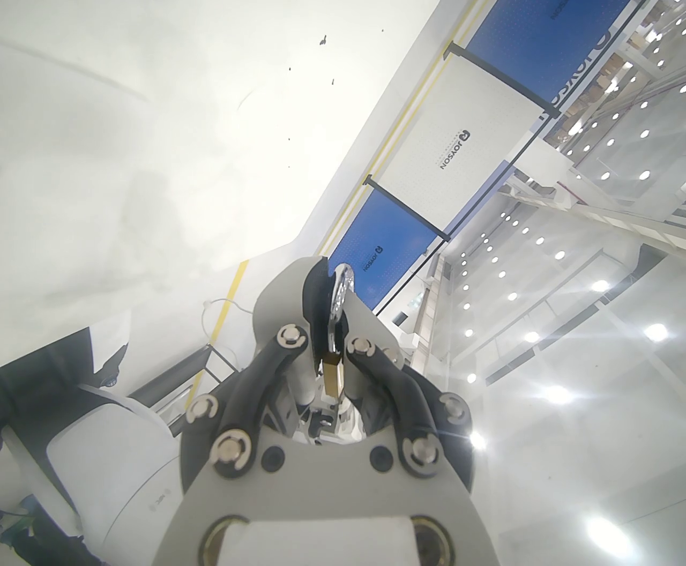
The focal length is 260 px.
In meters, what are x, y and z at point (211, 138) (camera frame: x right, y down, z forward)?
(-0.130, -0.158, 0.271)

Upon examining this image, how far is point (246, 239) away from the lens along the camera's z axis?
49.3cm

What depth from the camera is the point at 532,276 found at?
237.77 inches

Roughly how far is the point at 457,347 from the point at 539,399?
2.307m

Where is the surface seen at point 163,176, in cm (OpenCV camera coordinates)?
(-17.3, -11.0, 25.6)

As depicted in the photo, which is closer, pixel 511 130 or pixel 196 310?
pixel 196 310

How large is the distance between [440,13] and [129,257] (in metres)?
2.946

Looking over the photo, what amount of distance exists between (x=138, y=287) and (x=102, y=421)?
0.368 meters

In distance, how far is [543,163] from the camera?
16.958 feet

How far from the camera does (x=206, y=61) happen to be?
20.9cm

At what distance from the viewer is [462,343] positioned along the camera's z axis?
6.808 meters

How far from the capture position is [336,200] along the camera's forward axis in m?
2.942

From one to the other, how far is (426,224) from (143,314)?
2.781 m

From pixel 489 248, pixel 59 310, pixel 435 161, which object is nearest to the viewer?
pixel 59 310

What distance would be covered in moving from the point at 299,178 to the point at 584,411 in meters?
6.035

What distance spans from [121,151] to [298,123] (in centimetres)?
24.1

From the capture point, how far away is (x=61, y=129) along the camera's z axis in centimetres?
16.0

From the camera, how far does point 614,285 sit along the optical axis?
454.7cm

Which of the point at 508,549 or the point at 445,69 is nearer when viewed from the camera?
the point at 445,69

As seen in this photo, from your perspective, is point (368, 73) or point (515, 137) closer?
point (368, 73)

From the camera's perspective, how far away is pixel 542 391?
15.333 ft

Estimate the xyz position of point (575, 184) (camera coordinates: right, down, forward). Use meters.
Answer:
(5.255, -2.144, 5.191)

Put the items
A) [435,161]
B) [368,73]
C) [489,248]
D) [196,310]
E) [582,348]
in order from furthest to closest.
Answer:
[489,248] → [582,348] → [435,161] → [196,310] → [368,73]
